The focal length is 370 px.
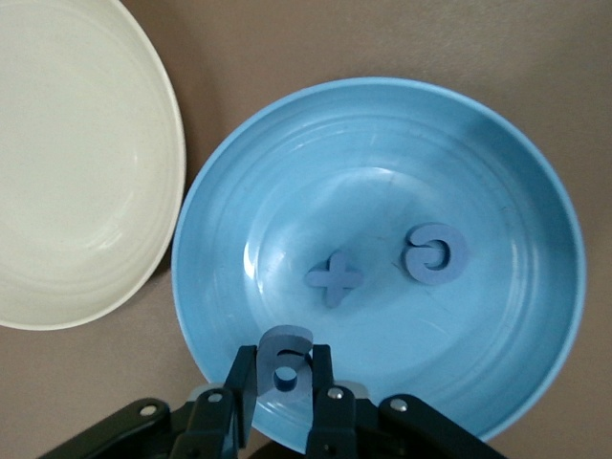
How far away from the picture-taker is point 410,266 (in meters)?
0.190

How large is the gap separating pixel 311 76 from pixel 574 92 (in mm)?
129

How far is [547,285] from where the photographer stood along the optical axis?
17.8 centimetres

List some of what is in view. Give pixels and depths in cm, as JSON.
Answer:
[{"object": "round blue plate", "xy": [497, 192], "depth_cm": 18.2}, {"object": "blue foam letter", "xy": [286, 356], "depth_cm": 13.9}]

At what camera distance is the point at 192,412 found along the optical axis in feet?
0.356

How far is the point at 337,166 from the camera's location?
0.194m

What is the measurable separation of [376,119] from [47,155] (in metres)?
0.192

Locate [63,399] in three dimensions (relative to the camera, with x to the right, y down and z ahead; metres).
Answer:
(-0.169, 0.116, 0.254)

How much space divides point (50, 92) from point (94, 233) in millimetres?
84

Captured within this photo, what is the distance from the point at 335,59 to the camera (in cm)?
18.9

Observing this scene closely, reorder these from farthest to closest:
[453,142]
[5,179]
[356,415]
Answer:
[5,179] → [453,142] → [356,415]

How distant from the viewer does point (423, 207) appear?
19.2cm

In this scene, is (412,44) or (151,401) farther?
(412,44)

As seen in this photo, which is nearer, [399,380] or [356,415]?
[356,415]

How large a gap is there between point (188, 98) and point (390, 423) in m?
0.184

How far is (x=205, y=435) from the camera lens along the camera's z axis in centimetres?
9.2

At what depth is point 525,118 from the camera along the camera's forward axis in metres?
0.182

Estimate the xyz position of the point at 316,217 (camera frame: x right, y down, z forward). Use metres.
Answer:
(0.004, -0.007, 0.201)
